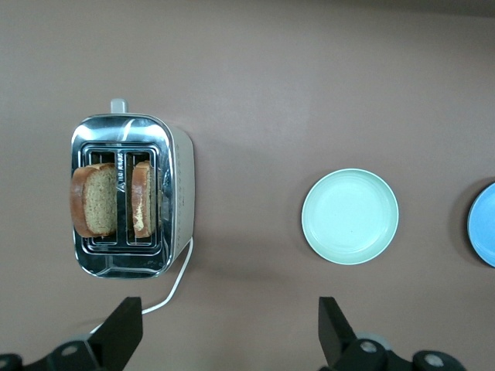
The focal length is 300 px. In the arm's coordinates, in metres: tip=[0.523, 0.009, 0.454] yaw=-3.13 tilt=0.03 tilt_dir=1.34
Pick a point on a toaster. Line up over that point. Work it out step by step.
Toaster: pixel (122, 138)
Spot straight below the gripper: (246, 193)
Error right in the picture ≈ -0.175 m
Error up in the picture ≈ 0.107 m
Picture right, in the arm's axes = (cos(yaw), sin(yaw)) = (cos(-3.13), sin(-3.13)) = (-1.000, -0.012)
Picture up, in the arm's axes = (-sin(yaw), cos(yaw)) = (0.012, -1.000)
Move = error right · picture right + error up · picture up = -0.175 · (-1.000, -0.012) + 0.107 · (0.012, -1.000) = (0.176, -0.105) m
New position = tip + move = (0.523, 0.009) + (0.176, -0.105) = (0.699, -0.096) m
Length of the move = √(0.176² + (-0.105)²) = 0.205 m
Lined up before the move (within 0.02 m)? 0.205 ≥ 0.02, so no
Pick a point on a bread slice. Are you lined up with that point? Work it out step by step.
Bread slice: pixel (93, 187)
Spot straight below the gripper: (246, 193)
Error right in the picture ≈ -0.210 m
Error up in the picture ≈ 0.039 m
Picture right, in the arm's axes = (cos(yaw), sin(yaw)) = (cos(-3.13), sin(-3.13)) = (-1.000, -0.012)
Picture up, in the arm's axes = (-sin(yaw), cos(yaw)) = (0.012, -1.000)
Move = error right · picture right + error up · picture up = -0.210 · (-1.000, -0.012) + 0.039 · (0.012, -1.000) = (0.210, -0.036) m
New position = tip + move = (0.523, 0.009) + (0.210, -0.036) = (0.733, -0.027) m
Length of the move = √(0.210² + (-0.036)²) = 0.213 m
Lined up (within 0.02 m)? 0.213 ≥ 0.02, so no
